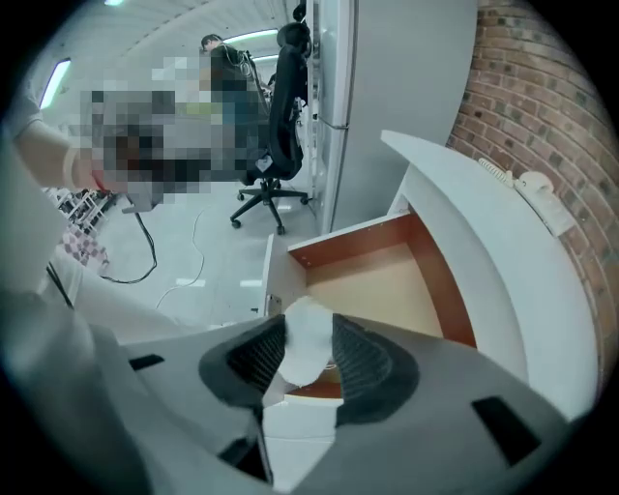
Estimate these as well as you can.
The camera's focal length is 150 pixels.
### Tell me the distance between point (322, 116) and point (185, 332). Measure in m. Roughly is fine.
1.35 m

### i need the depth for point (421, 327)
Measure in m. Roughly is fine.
0.22 m

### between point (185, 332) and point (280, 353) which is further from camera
point (185, 332)

